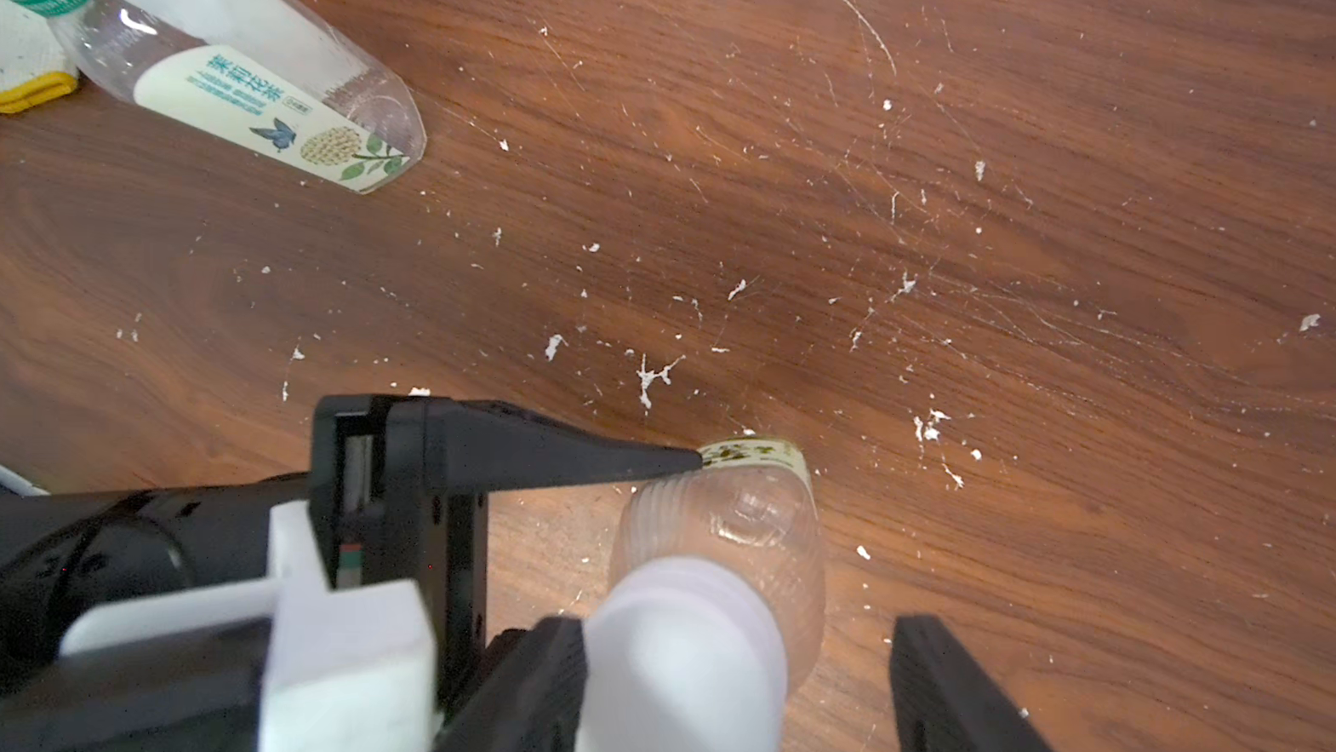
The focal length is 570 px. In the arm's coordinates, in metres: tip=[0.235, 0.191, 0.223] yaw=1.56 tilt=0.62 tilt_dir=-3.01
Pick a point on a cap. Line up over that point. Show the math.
Cap: at (684, 692)
Going straight down, the gripper lands at: (756, 491)
Error right in the picture ≈ -0.006 m
Error up in the picture ≈ -0.007 m
Picture right, in the arm's axes = (cos(yaw), sin(yaw)) = (cos(1.56), sin(1.56)) = (0.011, 1.000)
Picture up, in the arm's axes = (-sin(yaw), cos(yaw)) = (-1.000, 0.011)
Move = error right × picture right + error up × picture up = -0.006 × (0.011, 1.000) + (-0.007) × (-1.000, 0.011) = (0.007, -0.006) m
Goal = tip + move = (0.235, 0.191) + (0.007, -0.006) = (0.242, 0.185) m
Distance to move = √(0.007² + (-0.006)²) = 0.009 m
Lined up before the move (within 0.02 m)? 0.009 < 0.02, so yes
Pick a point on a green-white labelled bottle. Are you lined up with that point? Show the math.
Green-white labelled bottle: at (223, 72)
Going straight down, the gripper lands at: (756, 491)
Error right in the picture ≈ -0.212 m
Error up in the picture ≈ 0.164 m
Picture right, in the arm's axes = (cos(yaw), sin(yaw)) = (cos(1.56), sin(1.56)) = (0.011, 1.000)
Picture up, in the arm's axes = (-sin(yaw), cos(yaw)) = (-1.000, 0.011)
Move = error right × picture right + error up × picture up = -0.212 × (0.011, 1.000) + 0.164 × (-1.000, 0.011) = (-0.166, -0.210) m
Goal = tip + move = (0.235, 0.191) + (-0.166, -0.210) = (0.069, -0.019) m
Distance to move = √((-0.166)² + (-0.210)²) = 0.268 m
Lined up (within 0.02 m)? 0.268 ≥ 0.02, so no
